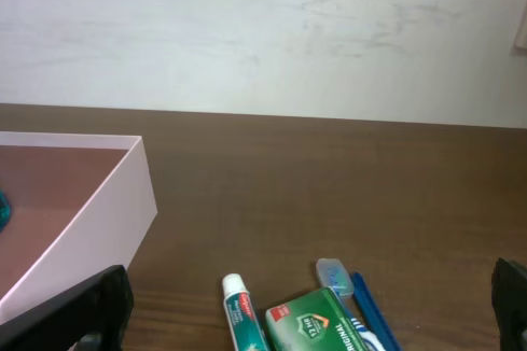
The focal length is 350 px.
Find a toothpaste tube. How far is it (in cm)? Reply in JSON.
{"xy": [245, 328], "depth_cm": 24.5}
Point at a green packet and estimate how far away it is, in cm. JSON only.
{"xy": [309, 324], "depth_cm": 23.9}
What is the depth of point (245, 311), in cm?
25.5
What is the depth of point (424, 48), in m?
0.568
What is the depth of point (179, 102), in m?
0.627
